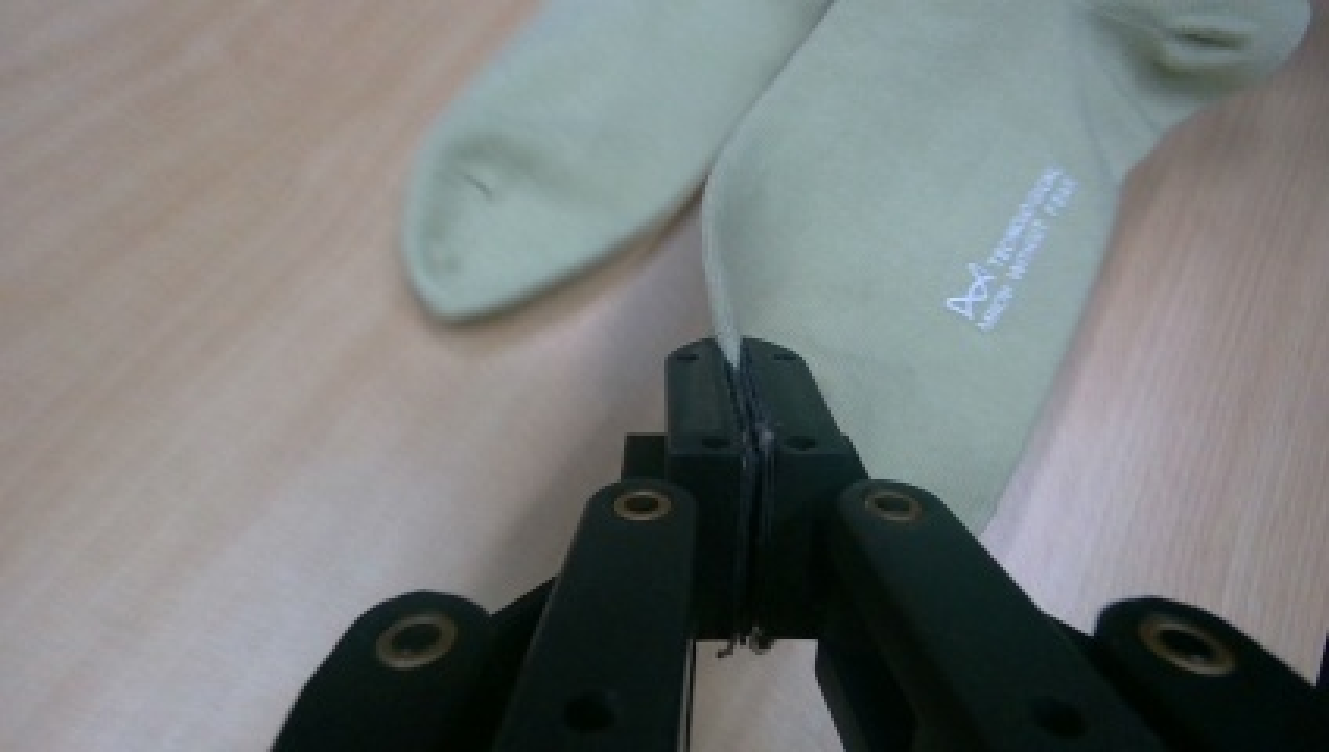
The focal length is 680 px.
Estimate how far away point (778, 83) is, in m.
0.161
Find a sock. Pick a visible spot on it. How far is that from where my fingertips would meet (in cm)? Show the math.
Where the fingertips would meet: pixel (722, 421), depth: about 11.4 cm
Sock: pixel (929, 155), depth: about 16.0 cm
Ahead = object depth - fingertip depth = 16.0 - 11.4 = 4.6 cm
Right of the fingertips: about 5.3 cm
Down from the fingertips: about -6.0 cm
Straight-line distance = sqrt(ahead^2 + right^2 + down^2) = sqrt(4.6^2 + 5.3^2 + (-6.0)^2) = 9.2 cm
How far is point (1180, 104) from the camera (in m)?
0.185
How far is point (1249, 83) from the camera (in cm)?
17.9
